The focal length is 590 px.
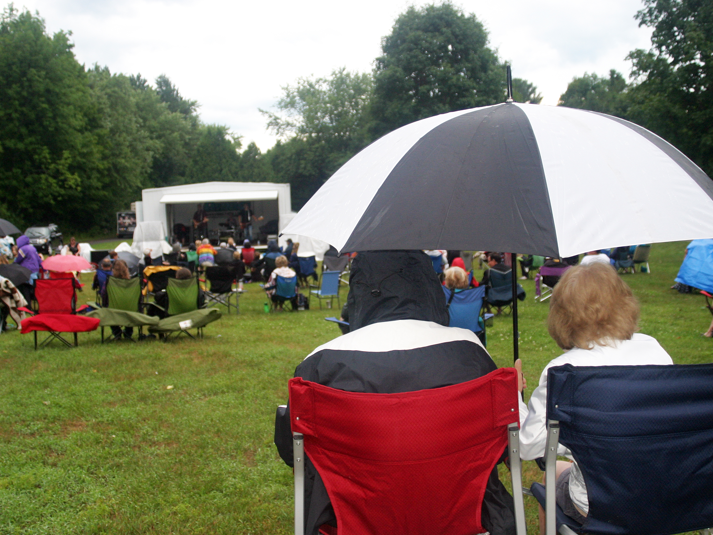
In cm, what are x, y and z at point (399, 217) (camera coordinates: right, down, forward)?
(13, -16, 183)

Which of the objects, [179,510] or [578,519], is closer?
[578,519]

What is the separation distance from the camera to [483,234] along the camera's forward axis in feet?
5.61

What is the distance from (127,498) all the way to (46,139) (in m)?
36.4

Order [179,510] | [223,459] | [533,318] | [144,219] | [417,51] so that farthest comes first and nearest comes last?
[417,51]
[144,219]
[533,318]
[223,459]
[179,510]

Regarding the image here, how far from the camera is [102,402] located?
478 cm

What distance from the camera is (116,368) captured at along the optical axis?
598 centimetres

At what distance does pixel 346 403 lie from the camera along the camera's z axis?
162 cm

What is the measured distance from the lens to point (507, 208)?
5.80ft

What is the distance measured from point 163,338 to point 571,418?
679cm

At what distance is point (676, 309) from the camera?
366 inches

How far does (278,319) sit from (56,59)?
31.6 meters

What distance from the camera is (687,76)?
19548 mm

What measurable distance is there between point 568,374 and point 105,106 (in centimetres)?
4276

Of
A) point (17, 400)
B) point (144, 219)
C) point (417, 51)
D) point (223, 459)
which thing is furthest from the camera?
point (417, 51)

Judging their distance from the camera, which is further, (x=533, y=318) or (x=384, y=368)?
(x=533, y=318)

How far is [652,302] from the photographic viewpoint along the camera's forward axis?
10.1 m

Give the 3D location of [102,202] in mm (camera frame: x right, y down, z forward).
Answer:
(-16979, -4372, 38728)

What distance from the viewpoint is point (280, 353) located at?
21.7 feet

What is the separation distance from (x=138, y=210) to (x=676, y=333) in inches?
805

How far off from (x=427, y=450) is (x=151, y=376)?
15.1 ft

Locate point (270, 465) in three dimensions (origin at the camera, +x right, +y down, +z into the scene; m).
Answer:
(-0.51, 1.18, 3.46)

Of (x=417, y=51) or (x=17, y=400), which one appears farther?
(x=417, y=51)
